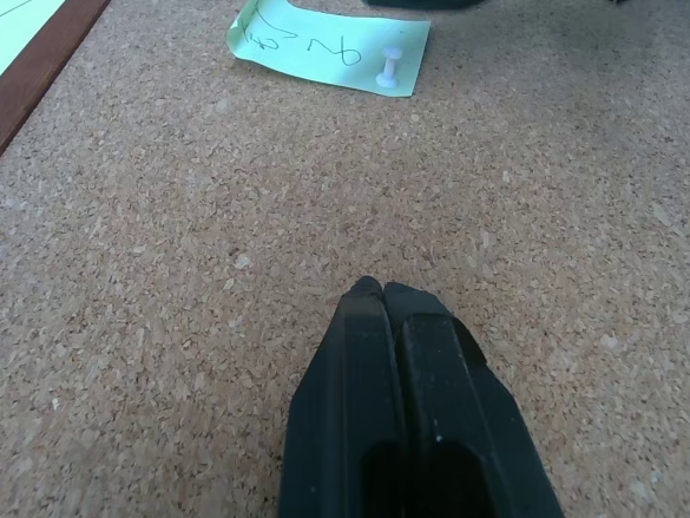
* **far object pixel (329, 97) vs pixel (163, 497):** Pixel (329, 97).
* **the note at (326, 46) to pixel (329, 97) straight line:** 3 centimeters.
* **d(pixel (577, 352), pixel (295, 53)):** 14 centimeters.
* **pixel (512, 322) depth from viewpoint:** 10 centimeters.
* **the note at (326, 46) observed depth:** 18 centimeters.
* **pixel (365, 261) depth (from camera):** 11 centimeters.
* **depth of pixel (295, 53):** 17 centimeters.
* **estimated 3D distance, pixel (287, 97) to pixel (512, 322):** 10 centimeters.
